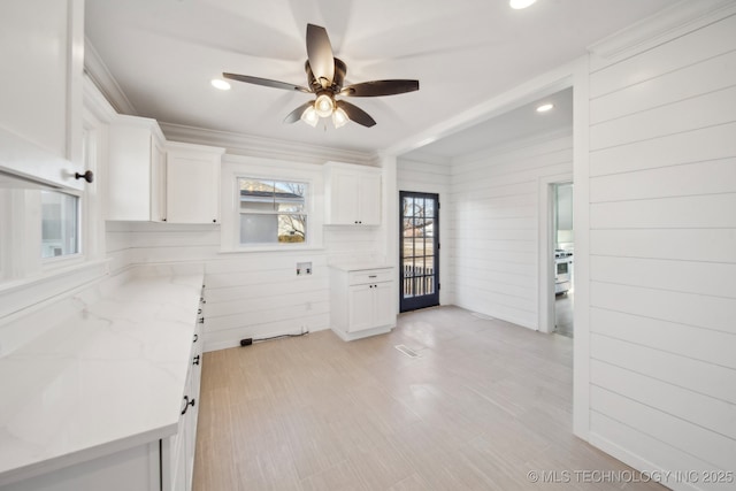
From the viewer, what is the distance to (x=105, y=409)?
0.76 m

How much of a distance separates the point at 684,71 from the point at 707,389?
1705 millimetres

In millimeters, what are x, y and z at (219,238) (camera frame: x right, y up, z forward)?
(-1829, 85, 3363)

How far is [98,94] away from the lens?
71.0 inches

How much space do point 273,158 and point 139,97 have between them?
4.75ft

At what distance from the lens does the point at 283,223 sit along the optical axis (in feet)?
12.5

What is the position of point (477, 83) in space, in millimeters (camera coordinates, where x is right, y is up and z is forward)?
(924, 1365, 2305)

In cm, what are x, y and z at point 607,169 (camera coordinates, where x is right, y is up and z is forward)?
(155, 49, 177)

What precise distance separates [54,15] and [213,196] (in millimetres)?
2459

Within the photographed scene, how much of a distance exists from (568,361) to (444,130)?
9.50ft

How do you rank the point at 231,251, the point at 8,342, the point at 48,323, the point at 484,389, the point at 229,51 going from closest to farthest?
the point at 8,342 → the point at 48,323 → the point at 229,51 → the point at 484,389 → the point at 231,251

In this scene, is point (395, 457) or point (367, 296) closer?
point (395, 457)

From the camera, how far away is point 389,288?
386cm

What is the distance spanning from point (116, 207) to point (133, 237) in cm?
93

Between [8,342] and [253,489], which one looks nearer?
[8,342]

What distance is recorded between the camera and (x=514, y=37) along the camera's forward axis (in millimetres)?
1770

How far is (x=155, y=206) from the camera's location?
98.1 inches

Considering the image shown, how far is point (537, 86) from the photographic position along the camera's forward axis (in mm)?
2182

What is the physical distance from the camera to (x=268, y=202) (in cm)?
370

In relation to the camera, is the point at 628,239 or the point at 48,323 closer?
the point at 48,323

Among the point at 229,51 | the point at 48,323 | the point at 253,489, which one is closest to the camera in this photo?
the point at 48,323

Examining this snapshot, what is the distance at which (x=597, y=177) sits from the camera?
1.82 meters

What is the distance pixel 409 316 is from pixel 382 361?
169 centimetres
